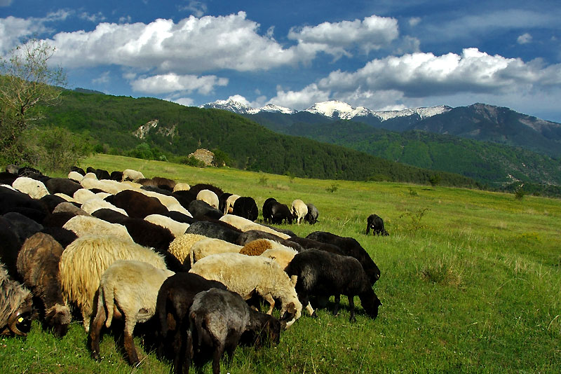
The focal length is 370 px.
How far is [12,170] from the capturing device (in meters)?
21.8

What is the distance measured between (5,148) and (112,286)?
2561 centimetres

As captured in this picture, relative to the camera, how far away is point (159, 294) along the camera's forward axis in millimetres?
5234

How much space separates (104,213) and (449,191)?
66.4 metres

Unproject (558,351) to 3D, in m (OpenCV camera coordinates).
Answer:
(5.17, 3.07, 6.86)

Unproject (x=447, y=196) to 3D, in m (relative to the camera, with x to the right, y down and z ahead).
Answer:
(24.86, 1.41, 55.12)

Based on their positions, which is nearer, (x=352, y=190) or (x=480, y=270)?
(x=480, y=270)

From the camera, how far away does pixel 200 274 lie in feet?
21.2

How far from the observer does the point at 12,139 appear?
81.7ft

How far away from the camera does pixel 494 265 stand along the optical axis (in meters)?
12.9

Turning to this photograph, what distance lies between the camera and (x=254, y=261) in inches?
274

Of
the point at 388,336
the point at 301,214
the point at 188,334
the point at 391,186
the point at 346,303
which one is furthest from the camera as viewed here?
the point at 391,186

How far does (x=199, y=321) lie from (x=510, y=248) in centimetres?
1811

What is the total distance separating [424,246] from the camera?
14.8 meters

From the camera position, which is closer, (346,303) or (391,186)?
(346,303)

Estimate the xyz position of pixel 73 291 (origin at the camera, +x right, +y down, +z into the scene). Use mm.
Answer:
(-3203, 1626, 5727)

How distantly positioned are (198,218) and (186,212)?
1.35 m

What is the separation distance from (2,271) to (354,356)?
5.45 meters

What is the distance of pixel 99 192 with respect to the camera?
15805 mm

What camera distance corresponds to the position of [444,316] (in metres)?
8.12

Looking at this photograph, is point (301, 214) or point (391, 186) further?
point (391, 186)

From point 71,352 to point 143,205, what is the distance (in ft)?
26.9

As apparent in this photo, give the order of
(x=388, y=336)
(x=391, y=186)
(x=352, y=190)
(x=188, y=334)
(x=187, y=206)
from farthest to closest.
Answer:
(x=391, y=186) > (x=352, y=190) > (x=187, y=206) > (x=388, y=336) > (x=188, y=334)
